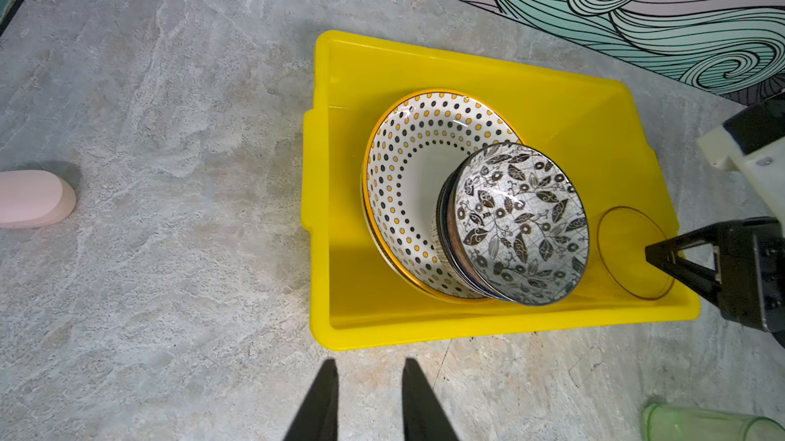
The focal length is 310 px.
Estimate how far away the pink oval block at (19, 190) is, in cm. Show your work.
Actual span ≈ 4.3 cm
Opposite edges: (18, 170), (22, 227)
Span in the image = √((22 − 18)² + (227 − 170)²) = 57 px
Depth = focal length × actual span ÷ span in the image = 310 × 4.3 ÷ 57 = 23.4 cm
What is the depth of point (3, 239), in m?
0.252
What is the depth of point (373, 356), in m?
0.298
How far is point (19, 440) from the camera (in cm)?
22.1
